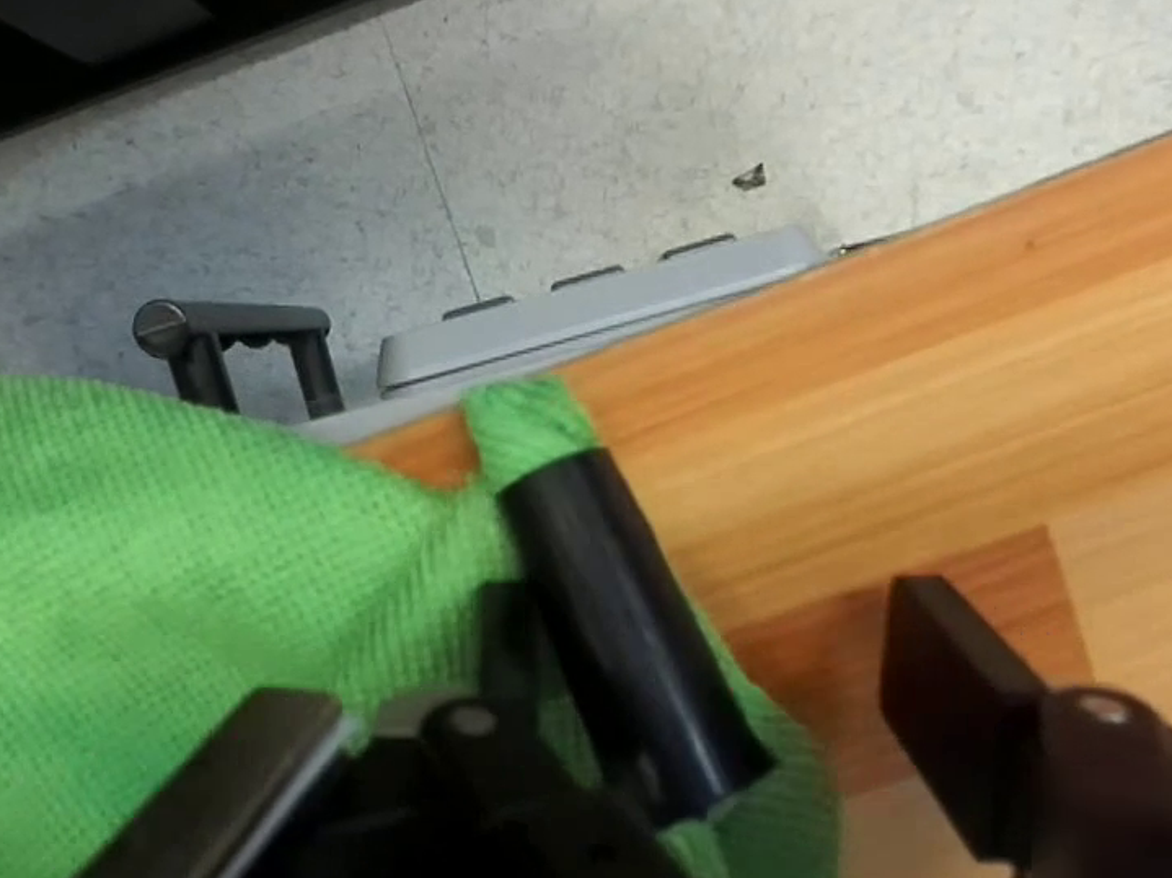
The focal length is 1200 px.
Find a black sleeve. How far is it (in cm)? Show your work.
Position in the image: (630, 632)
Edge pixels: (532, 473), (712, 811)
Span in the image = √((712 - 532)² + (811 - 473)²) = 383 px
True span ≈ 5.4 cm
Depth = focal length · true span / span in the image = 1200 · 5.4 / 383 = 16.9 cm
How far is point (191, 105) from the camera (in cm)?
74.2
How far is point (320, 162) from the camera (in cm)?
74.6
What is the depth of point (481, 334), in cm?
29.6
